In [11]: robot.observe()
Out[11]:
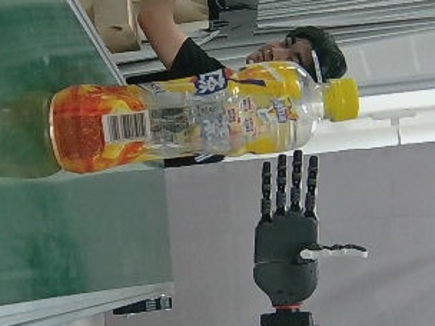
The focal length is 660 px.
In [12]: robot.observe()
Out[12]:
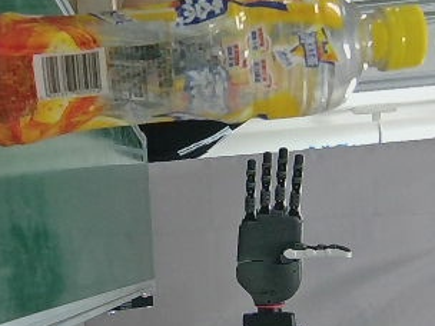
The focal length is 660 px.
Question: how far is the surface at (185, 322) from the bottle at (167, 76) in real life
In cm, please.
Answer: 123.1 centimetres

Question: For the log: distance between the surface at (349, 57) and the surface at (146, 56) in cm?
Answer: 9.9 centimetres

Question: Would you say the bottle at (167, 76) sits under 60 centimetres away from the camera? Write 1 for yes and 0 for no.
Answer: 1

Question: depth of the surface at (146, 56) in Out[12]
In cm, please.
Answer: 31.5 centimetres

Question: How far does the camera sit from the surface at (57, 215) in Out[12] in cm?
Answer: 50.4 centimetres

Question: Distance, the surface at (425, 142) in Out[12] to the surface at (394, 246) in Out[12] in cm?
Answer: 24.5 centimetres

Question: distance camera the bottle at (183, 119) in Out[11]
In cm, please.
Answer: 49.5 centimetres

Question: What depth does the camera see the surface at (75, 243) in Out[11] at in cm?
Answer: 51.4 centimetres

